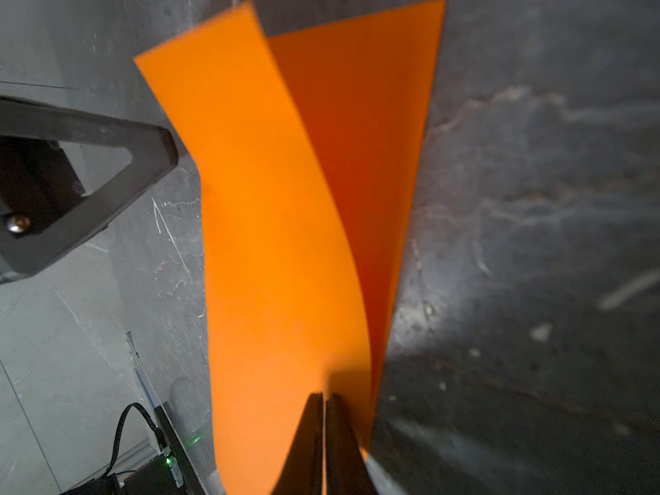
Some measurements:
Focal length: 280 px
Compare pixel [307, 354] with pixel [312, 445]: which one is closer to the camera?
Answer:
Pixel [312, 445], I think.
How far away from the viewer does pixel [41, 463] sit, in cm?
Answer:
The depth is 53.1 cm.
More than 20 cm between the camera and pixel [399, 444]?
Answer:
no
Roughly how far is pixel [307, 354] from pixel [41, 463] in the actual scene, in cm?
Answer:
It's about 79.3 cm.
the depth at pixel [519, 165], in cm?
Answer:
The camera is 4.4 cm from pixel [519, 165].
In this picture, how far from the camera is pixel [57, 248], in cm?
Answer:
Depth: 11.3 cm.
